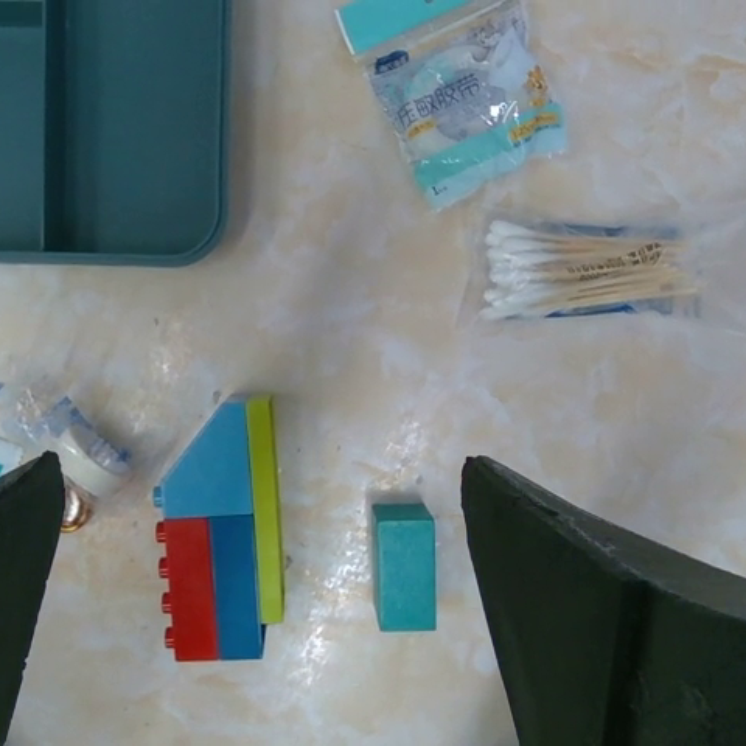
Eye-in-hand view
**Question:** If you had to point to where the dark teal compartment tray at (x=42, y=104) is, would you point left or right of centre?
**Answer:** Left

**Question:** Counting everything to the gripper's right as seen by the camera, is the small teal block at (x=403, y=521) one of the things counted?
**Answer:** Yes

